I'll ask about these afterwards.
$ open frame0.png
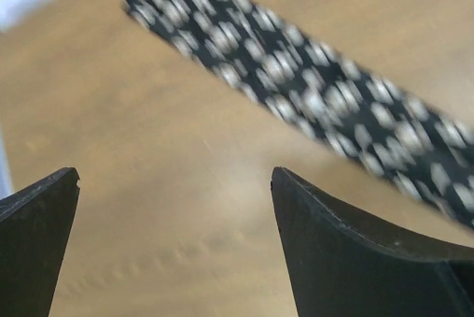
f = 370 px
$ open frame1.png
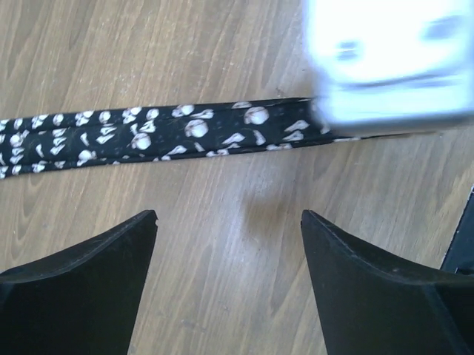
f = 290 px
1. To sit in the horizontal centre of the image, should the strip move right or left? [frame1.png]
right
